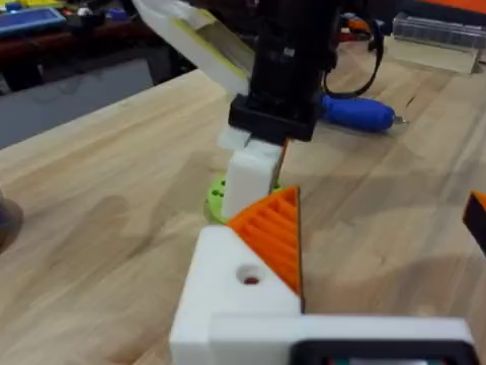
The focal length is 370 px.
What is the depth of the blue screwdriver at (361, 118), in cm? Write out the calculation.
Real size ≈ 4.7 cm
Edges: (361, 130), (363, 98)
Apparent size = √((363 - 361)² + (130 - 98)²) = 32 px
Distance = focal length · real size / apparent size = 370 · 4.7 / 32 = 54.3 cm
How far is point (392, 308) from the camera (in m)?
0.33
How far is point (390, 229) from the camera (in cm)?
40.7
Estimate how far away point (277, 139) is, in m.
0.28
